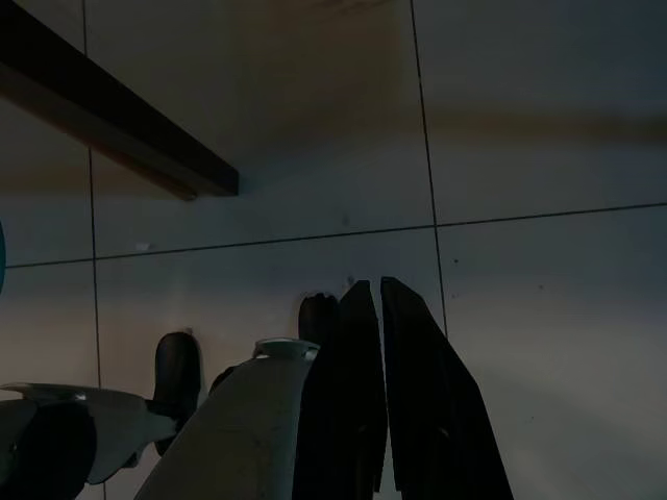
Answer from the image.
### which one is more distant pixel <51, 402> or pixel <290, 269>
Pixel <290, 269>

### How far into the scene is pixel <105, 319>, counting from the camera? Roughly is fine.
About 700 millimeters

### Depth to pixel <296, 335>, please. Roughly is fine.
About 667 millimeters

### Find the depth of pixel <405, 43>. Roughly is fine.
About 690 millimeters

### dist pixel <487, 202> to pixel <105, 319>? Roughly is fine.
About 652 millimeters

